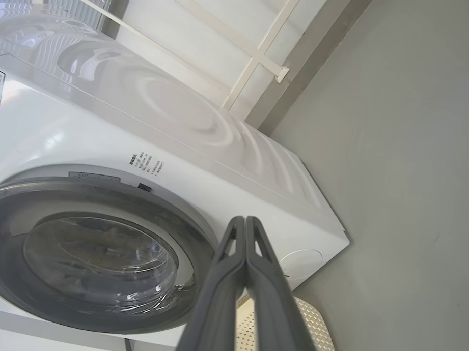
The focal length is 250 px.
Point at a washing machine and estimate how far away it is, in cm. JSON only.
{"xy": [89, 173], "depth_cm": 35.2}
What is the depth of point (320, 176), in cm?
72.3
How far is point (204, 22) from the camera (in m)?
0.945
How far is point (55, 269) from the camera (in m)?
0.512
